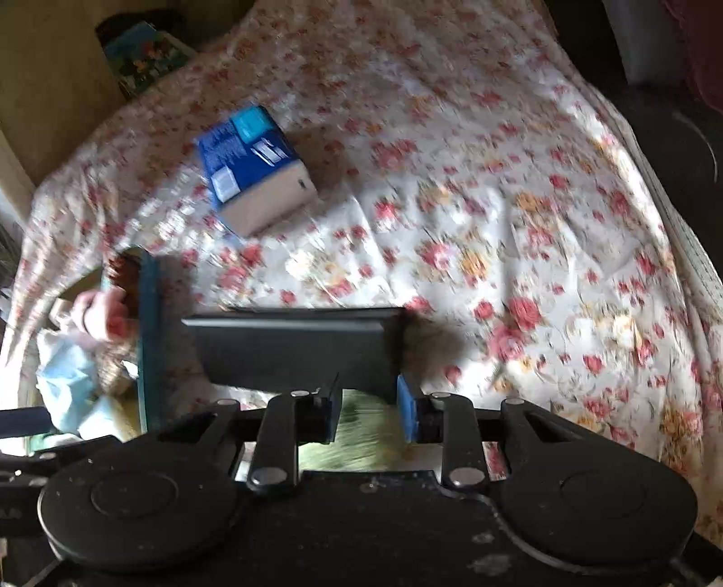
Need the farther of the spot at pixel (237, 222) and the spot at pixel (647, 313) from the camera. spot at pixel (237, 222)
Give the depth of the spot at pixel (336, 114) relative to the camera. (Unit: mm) 417
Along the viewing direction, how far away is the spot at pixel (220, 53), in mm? 570
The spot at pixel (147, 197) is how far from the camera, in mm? 401
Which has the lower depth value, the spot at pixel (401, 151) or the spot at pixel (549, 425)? spot at pixel (549, 425)
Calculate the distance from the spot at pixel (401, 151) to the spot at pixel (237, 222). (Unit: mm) 193
